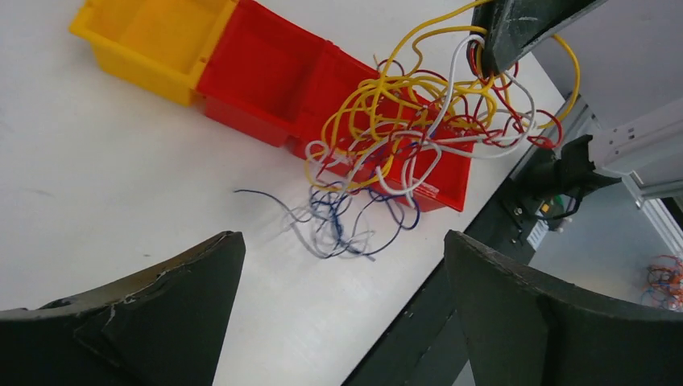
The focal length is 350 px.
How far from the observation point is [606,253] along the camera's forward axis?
0.719 metres

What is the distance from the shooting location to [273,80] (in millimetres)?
480

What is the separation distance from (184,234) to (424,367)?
369 mm

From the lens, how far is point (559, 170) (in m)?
0.596

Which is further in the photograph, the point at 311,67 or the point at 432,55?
the point at 432,55

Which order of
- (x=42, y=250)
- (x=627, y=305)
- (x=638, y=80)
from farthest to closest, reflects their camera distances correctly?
(x=638, y=80) → (x=42, y=250) → (x=627, y=305)

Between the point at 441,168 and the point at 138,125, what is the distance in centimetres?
41.6

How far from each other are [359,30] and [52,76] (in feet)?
1.361

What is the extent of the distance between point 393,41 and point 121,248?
50.3 cm

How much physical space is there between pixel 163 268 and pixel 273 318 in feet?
1.147

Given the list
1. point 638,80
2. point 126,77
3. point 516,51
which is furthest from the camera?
point 638,80

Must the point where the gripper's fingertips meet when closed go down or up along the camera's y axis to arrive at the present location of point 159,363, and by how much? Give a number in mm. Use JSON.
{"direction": "down", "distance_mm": 23}

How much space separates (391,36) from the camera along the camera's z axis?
0.591 metres

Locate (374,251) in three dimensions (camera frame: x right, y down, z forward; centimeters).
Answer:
(3.9, 7.8, 49.5)

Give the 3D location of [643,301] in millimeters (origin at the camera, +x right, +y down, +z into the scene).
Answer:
(637, 226, 739)

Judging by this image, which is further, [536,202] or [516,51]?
[536,202]

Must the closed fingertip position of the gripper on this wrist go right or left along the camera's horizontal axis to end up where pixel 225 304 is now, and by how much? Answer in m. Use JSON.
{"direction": "left", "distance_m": 0.043}

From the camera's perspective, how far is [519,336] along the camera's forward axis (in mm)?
85

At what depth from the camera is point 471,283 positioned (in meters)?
0.116

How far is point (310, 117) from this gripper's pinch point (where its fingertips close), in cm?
28.5

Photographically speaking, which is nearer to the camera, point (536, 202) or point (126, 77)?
point (126, 77)

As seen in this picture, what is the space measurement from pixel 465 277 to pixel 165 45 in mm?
457

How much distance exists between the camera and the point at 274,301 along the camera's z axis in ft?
1.398

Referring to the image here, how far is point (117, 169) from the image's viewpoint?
15.19 inches

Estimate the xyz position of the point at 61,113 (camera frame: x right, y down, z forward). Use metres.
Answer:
(-0.310, -0.089, 0.375)

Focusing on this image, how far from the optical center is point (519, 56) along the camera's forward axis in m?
0.159

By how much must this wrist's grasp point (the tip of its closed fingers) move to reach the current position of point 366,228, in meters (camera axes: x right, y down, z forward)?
(0.030, 0.028, 0.349)
